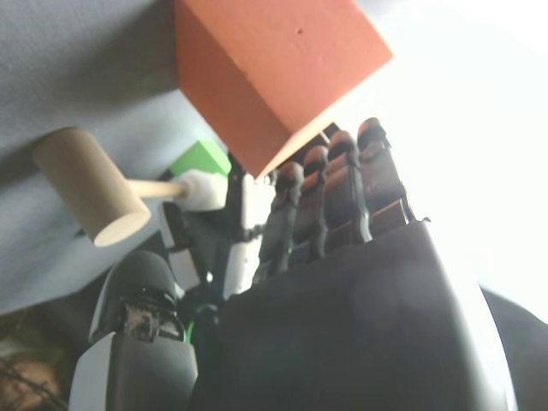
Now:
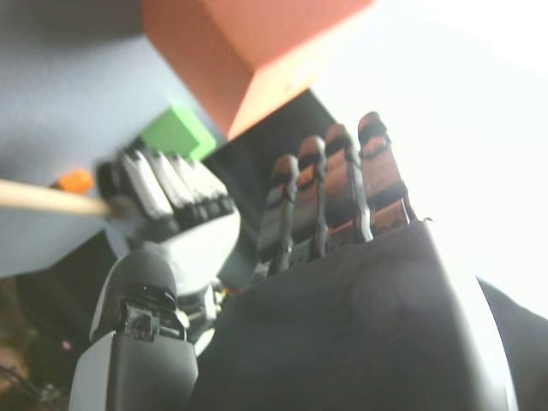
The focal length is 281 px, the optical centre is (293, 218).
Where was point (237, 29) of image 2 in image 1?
[275, 96]
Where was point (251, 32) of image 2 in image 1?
[287, 98]
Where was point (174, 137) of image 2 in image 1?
[201, 169]
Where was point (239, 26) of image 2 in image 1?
[276, 93]
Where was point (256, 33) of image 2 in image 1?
[291, 99]
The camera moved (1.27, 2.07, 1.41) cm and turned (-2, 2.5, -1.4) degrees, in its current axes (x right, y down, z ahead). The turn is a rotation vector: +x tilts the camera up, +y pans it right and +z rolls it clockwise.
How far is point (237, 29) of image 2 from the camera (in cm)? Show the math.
Same point in image 1: (275, 96)
Lens distortion: small
Without the rotation = (275, 96) rotated by (2, -2.5, 1.4) degrees = (265, 83)
Disparity in y = 83 − 29 = 54 px
Pixels from centre = 83 − 218 = -135 px
Depth = (focal length × move down − pixels from centre × move ahead) ÷ disparity = (281 × 2.07 − (-135) × 1.41) ÷ 54 = (581.67 − (-190.35)) ÷ 54 = 772.02 ÷ 54 = 14.3 cm
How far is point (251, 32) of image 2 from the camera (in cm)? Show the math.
Same point in image 1: (287, 98)
Lens distortion: small
Without the rotation = (287, 98) rotated by (2, -2.5, 1.4) degrees = (278, 86)
Disparity in y = 86 − 32 = 54 px
Pixels from centre = 86 − 218 = -132 px
Depth = (focal length × move down − pixels from centre × move ahead) ÷ disparity = (281 × 2.07 − (-132) × 1.41) ÷ 54 = (581.67 − (-186.12)) ÷ 54 = 767.79 ÷ 54 = 14.2 cm
